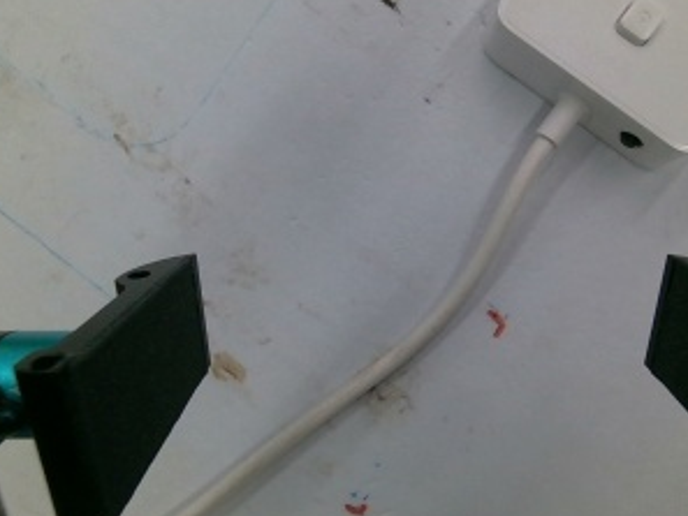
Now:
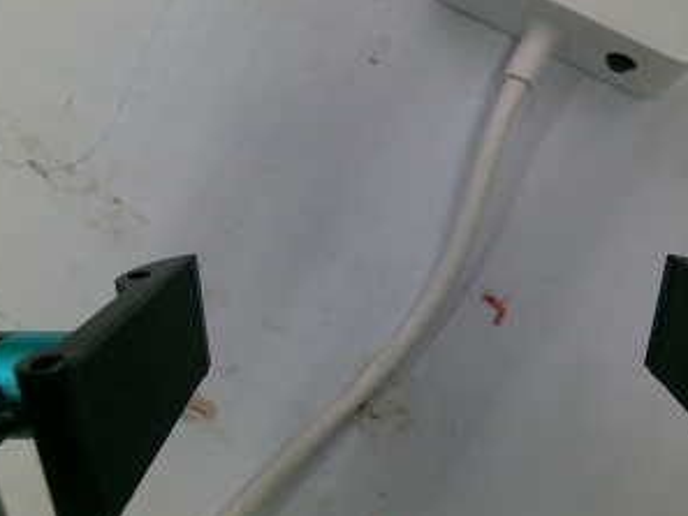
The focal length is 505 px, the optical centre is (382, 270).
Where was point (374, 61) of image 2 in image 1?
[427, 100]
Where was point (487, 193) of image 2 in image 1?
[506, 226]
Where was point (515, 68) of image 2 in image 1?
[545, 129]
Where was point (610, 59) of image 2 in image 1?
[622, 135]
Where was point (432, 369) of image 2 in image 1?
[436, 365]
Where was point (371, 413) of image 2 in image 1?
[379, 395]
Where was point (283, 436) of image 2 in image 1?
[300, 404]
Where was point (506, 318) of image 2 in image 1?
[504, 332]
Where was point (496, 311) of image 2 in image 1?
[497, 325]
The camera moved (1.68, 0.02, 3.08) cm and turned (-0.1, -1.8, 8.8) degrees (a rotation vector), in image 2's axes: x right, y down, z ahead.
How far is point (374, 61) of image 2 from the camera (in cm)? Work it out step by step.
Same point in image 1: (427, 100)
Lens distortion: small
With the camera's turn undone = (427, 100) rotated by (0.1, 1.8, -8.8) degrees = (416, 92)
Shift in x = 416 - 374 = 42 px
Pixels from centre = 416 - 382 = 34 px
Depth = (focal length * move right - pixels from centre * move ahead) / shift = (505 * 1.68 - 34 * 3.08) / 42 = (848.4 - 104.72) / 42 = 743.68 / 42 = 17.7 cm
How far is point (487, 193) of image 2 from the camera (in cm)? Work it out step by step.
Same point in image 1: (506, 226)
Lens distortion: small
With the camera's turn undone = (506, 226) rotated by (0.1, 1.8, -8.8) degrees = (515, 205)
Shift in x = 515 - 487 = 28 px
Pixels from centre = 515 - 382 = 133 px
Depth = (focal length * move right - pixels from centre * move ahead) / shift = (505 * 1.68 - 133 * 3.08) / 28 = (848.4 - 409.64) / 28 = 438.76 / 28 = 15.7 cm
